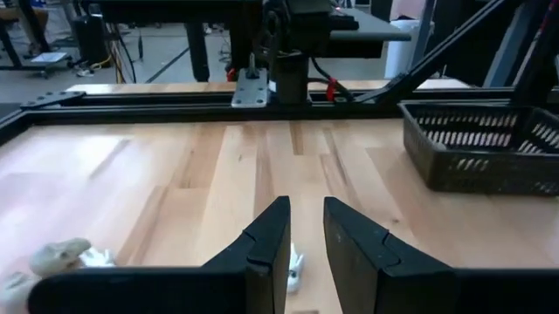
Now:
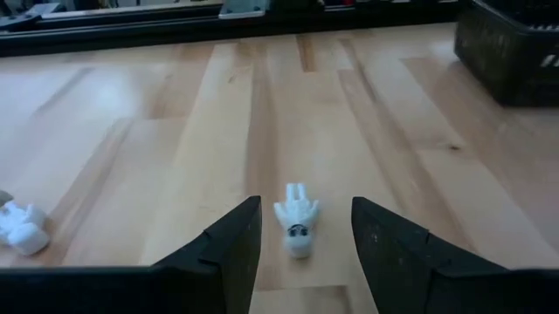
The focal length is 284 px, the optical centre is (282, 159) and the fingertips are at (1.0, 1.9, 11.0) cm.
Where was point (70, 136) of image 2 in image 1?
[120, 198]
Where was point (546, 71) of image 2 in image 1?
[452, 172]
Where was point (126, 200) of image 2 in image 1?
[169, 251]
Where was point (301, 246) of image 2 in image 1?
[292, 284]
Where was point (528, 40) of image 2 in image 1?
[437, 155]
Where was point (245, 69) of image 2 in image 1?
[251, 149]
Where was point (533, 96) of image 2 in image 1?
[448, 186]
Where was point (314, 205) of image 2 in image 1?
[300, 258]
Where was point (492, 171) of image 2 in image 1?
[418, 239]
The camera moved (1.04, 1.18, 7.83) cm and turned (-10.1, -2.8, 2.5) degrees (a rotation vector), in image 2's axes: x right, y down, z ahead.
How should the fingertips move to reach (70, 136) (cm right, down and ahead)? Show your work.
Match in image 1: (120, 198)
Lens distortion: small
Without the rotation = (120, 198) rotated by (10.1, 2.8, -2.5) degrees = (140, 154)
Shift in x = 140 - 70 = 70 px
Pixels from centre = 140 - 282 = -142 px
Depth = (focal length * move right - pixels from centre * move ahead) / shift = (284 * 1.04 - (-142) * 7.83) / 70 = (295.36 - (-1111.86)) / 70 = 1407.22 / 70 = 20.1 cm
Right of the camera ≈ -15.2 cm
Down from the camera ≈ -1.7 cm
From the fingertips = (right, down, depth) - fingertips = (-15.2, -1.7, 20.1) - (1.0, 1.9, 11.0) = (-16.2, -3.6, 9.1) cm
Is that point where the fingertips would close? no
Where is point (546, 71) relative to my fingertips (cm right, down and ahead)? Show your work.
Match in image 1: (452, 172)
Lens distortion: small
Without the rotation = (452, 172) rotated by (10.1, 2.8, -2.5) degrees = (473, 113)
Shift in x = 473 - 546 = -73 px
Pixels from centre = 473 - 282 = 191 px
Depth = (focal length * move right - pixels from centre * move ahead) / shift = (284 * 1.04 - 191 * 7.83) / (-73) = (295.36 - 1495.53) / (-73) = -1200.17 / (-73) = 16.4 cm
Right of the camera ≈ 15.5 cm
Down from the camera ≈ -5.1 cm
From the fingertips = (right, down, depth) - fingertips = (15.5, -5.1, 16.4) - (1.0, 1.9, 11.0) = (14.5, -7.0, 5.4) cm
Is that point where the fingertips would close? no
